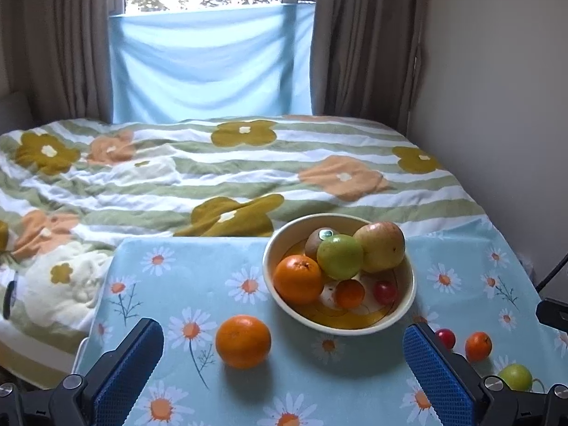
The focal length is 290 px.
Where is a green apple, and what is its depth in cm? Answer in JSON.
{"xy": [339, 252], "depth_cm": 31.6}
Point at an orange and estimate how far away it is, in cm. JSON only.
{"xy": [244, 338], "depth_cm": 26.4}
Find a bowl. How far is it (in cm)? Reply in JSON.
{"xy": [292, 233], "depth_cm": 40.4}
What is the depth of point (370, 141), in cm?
112.9
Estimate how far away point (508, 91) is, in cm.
69.2
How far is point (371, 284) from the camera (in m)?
0.364
